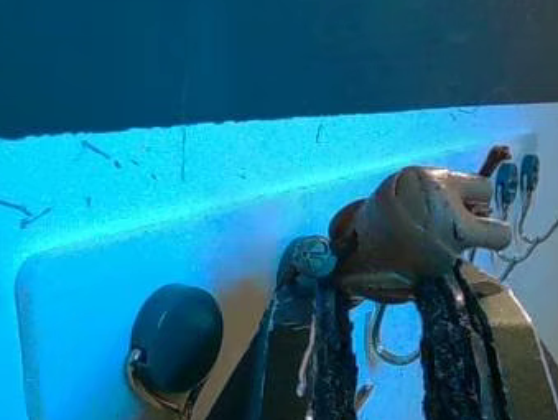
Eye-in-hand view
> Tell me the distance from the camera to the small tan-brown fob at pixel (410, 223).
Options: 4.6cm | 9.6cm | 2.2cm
9.6cm
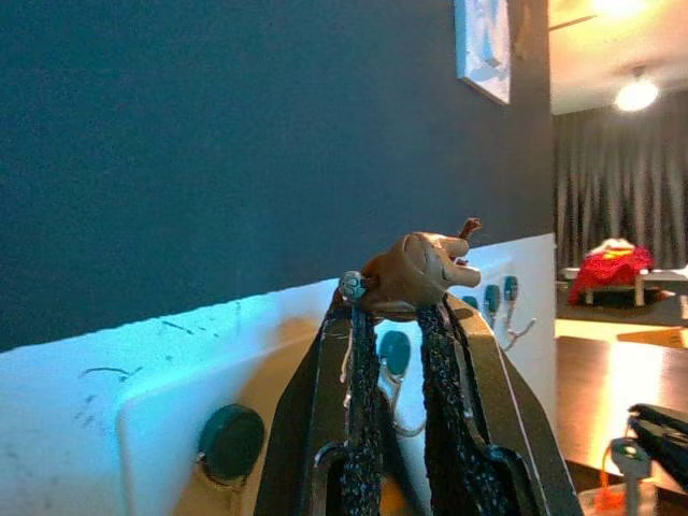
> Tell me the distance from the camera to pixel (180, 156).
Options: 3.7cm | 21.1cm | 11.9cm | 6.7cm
11.9cm
